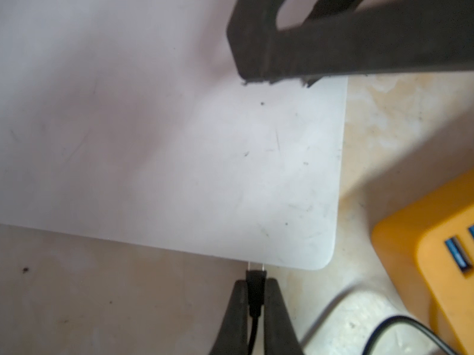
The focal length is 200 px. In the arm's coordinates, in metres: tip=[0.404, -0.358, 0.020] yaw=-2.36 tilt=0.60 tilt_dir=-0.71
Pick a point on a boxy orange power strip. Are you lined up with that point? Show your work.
Boxy orange power strip: at (455, 246)
Where the gripper would land if lowered vertically: (254, 290)
Gap right in the picture ≈ 0.073 m
Gap up in the picture ≈ 0.024 m
Picture right, in the arm's axes = (cos(yaw), sin(yaw)) = (cos(-2.36), sin(-2.36)) = (-0.710, -0.704)
Picture up, in the arm's axes = (-sin(yaw), cos(yaw)) = (0.704, -0.710)
Move = gap right × picture right + gap up × picture up = 0.073 × (-0.710, -0.704) + 0.024 × (0.704, -0.710) = (-0.035, -0.068) m
New position = tip + move = (0.404, -0.358) + (-0.035, -0.068) = (0.369, -0.426) m
Length of the move = √((-0.035)² + (-0.068)²) = 0.076 m
Lined up (within 0.02 m)? 0.076 ≥ 0.02, so no
